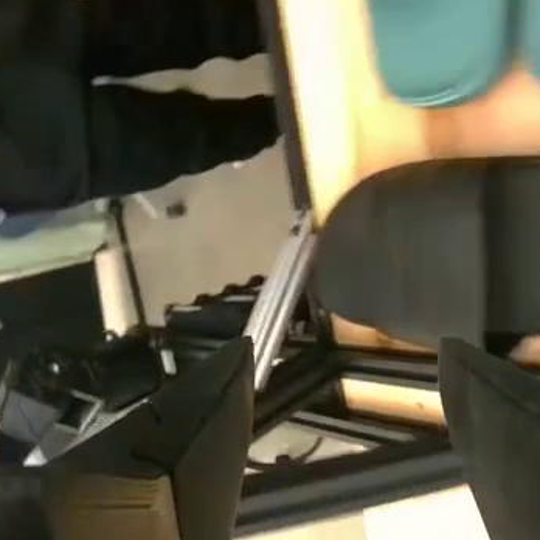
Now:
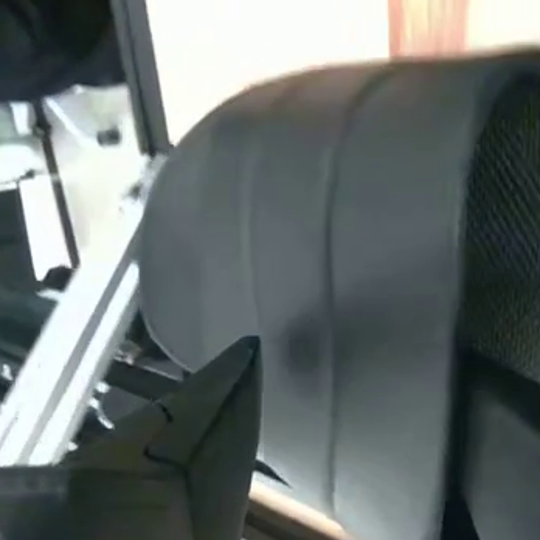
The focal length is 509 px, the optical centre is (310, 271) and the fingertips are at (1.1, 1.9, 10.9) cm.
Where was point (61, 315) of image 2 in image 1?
[262, 301]
